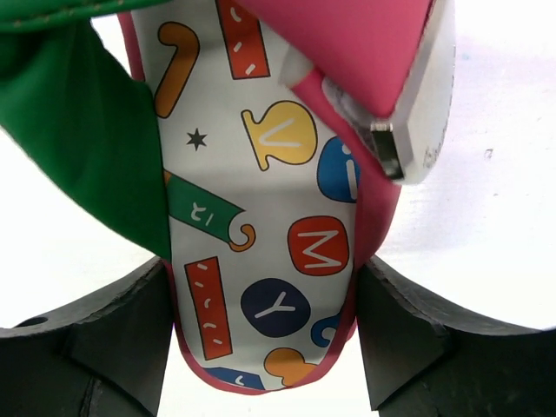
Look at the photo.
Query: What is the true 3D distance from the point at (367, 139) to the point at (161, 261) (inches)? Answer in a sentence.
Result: The point at (367, 139) and the point at (161, 261) sit about 3.4 in from each other.
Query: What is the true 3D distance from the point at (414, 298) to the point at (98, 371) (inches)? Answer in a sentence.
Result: The point at (414, 298) and the point at (98, 371) sit about 3.0 in from each other.
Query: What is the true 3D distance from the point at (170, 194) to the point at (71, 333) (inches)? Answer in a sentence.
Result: The point at (170, 194) and the point at (71, 333) sit about 2.0 in from each other.
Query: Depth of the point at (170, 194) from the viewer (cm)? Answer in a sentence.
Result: Measured from the camera, the point at (170, 194) is 10.7 cm away.
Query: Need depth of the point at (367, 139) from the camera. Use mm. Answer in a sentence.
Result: The point at (367, 139) is at a depth of 72 mm.
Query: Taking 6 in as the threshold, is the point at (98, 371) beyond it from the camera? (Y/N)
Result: N
